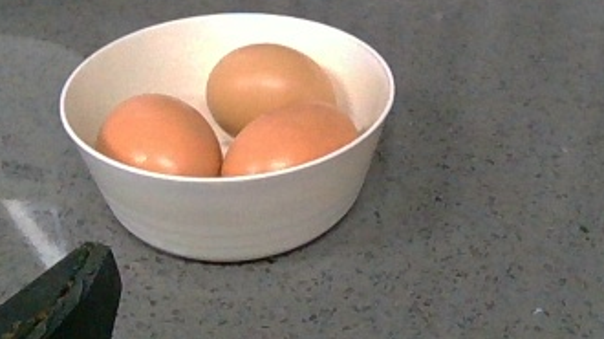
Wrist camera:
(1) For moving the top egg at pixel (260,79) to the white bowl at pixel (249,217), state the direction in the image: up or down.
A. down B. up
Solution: A.
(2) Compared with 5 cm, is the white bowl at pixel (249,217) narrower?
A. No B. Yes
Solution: A.
